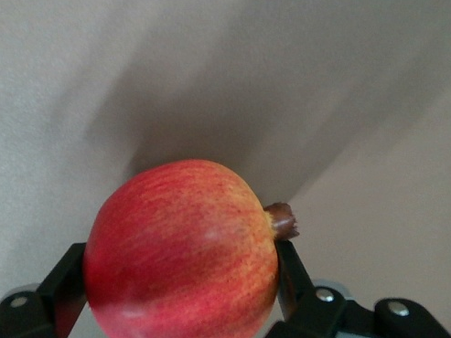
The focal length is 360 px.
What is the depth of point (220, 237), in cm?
12.0
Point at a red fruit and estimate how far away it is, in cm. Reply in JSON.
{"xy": [180, 256], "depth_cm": 11.6}
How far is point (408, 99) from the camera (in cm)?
17.3
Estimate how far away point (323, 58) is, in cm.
16.1
